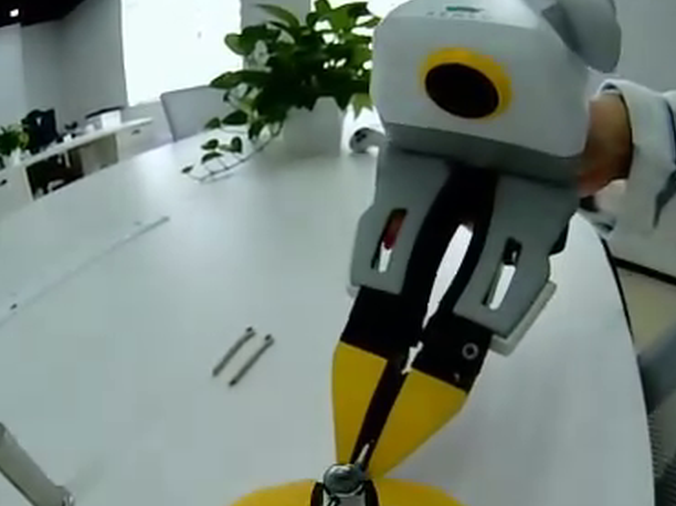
Q: What is the depth value of the surface at (636,105)?
A: 3.4 cm
B: 7.1 cm
C: 14.9 cm
A: C
Q: What is the depth value of the surface at (598,187)?
A: 114.2 cm
B: 16.1 cm
C: 31.0 cm
D: 59.5 cm
A: B
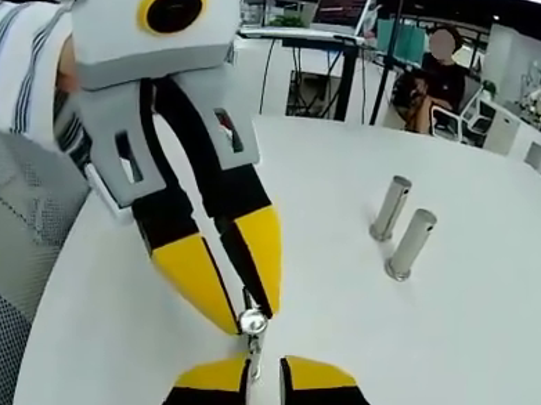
Q: What is the depth value of the surface at (437,361)?
A: 17.0 cm
B: 30.7 cm
C: 55.3 cm
A: A
Q: What is the depth value of the surface at (252,58)?
A: 181.2 cm
B: 85.1 cm
A: A
